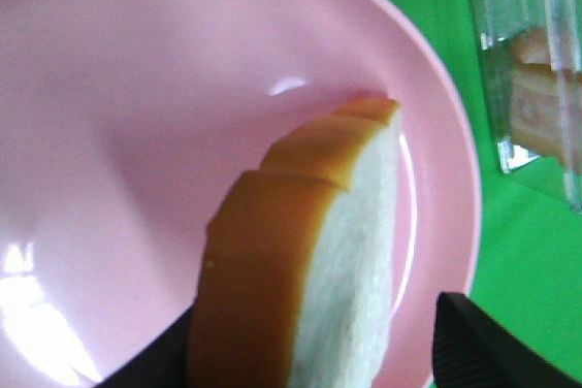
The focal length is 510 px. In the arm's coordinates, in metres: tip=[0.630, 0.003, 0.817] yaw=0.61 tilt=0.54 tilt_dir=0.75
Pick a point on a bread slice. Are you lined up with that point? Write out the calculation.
Bread slice: at (290, 328)
Going straight down, the gripper lands at: (217, 231)
Offset right in the picture: about -0.025 m (as if seen from straight overhead; perspective puts the point's pixel right of the landing spot)
Offset up in the picture: about 0.024 m (as if seen from straight overhead; perspective puts the point's pixel below the landing spot)
Picture right, in the arm's axes = (cos(yaw), sin(yaw)) = (cos(0.61), sin(0.61)) = (0.820, 0.573)
Picture up, in the arm's axes = (-sin(yaw), cos(yaw)) = (-0.573, 0.820)
Move = offset right * picture right + offset up * picture up = -0.025 * (0.820, 0.573) + 0.024 * (-0.573, 0.820) = (-0.034, 0.005) m
Goal = tip + move = (0.630, 0.003) + (-0.034, 0.005) = (0.596, 0.008) m
Distance to move = sqrt((-0.034)^2 + 0.005^2) = 0.034 m
Lined up (within 0.02 m)? 0.034 >= 0.02, so no
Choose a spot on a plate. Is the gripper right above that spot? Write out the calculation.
Plate: at (152, 85)
Going straight down, the gripper lands at: (217, 231)
Offset right in the picture: about -0.019 m
Offset up in the picture: about 0.053 m
Picture right, in the arm's axes = (cos(yaw), sin(yaw)) = (cos(0.61), sin(0.61)) = (0.820, 0.573)
Picture up, in the arm's axes = (-sin(yaw), cos(yaw)) = (-0.573, 0.820)
Move = offset right * picture right + offset up * picture up = -0.019 * (0.820, 0.573) + 0.053 * (-0.573, 0.820) = (-0.046, 0.033) m
Goal = tip + move = (0.630, 0.003) + (-0.046, 0.033) = (0.584, 0.036) m
Distance to move = sqrt((-0.046)^2 + 0.033^2) = 0.057 m
Lined up (within 0.02 m)? 0.057 >= 0.02, so no
